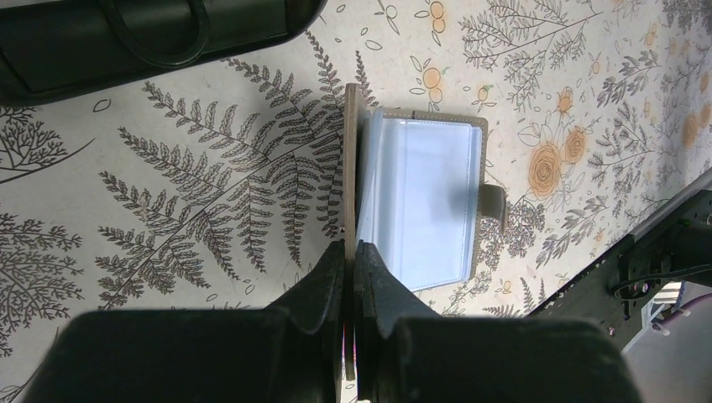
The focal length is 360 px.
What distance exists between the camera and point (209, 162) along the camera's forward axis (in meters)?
0.152

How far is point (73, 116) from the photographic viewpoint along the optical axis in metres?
0.127

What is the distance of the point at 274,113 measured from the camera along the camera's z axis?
0.533 ft

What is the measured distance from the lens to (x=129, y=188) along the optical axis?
138 millimetres

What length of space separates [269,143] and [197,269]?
63mm

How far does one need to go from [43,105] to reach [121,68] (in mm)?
33

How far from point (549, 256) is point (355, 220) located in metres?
0.225

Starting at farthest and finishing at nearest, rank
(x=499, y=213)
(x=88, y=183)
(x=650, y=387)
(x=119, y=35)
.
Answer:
(x=650, y=387)
(x=499, y=213)
(x=88, y=183)
(x=119, y=35)

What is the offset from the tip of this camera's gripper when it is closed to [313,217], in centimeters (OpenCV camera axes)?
(-2.0, -1.3, 3.0)

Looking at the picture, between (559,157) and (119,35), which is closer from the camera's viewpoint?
(119,35)

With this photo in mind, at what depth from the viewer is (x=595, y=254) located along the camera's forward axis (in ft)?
1.080

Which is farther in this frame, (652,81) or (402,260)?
(652,81)

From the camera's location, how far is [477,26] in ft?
0.708

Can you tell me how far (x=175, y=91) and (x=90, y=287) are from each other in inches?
3.25

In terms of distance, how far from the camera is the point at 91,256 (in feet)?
0.444

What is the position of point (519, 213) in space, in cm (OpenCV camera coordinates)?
(11.8, 0.6, 26.3)

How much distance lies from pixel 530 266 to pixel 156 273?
10.03 inches

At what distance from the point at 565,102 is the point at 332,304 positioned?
10.62 inches

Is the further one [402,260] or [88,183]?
[402,260]

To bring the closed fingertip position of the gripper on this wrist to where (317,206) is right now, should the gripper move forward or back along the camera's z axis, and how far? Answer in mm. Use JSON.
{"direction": "forward", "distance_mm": 31}

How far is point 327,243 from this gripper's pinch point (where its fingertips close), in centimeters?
3.9

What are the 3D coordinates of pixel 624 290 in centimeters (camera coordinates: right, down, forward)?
(26.3, 8.4, 35.3)

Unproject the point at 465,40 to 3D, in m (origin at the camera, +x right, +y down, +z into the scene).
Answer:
(0.064, -0.098, 0.213)

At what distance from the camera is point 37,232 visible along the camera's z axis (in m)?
0.126

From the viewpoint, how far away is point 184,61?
118 millimetres

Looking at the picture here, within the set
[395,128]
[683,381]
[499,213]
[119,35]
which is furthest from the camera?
[683,381]

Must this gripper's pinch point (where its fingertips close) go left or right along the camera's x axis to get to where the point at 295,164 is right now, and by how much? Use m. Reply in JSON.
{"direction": "left", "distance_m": 0.027}
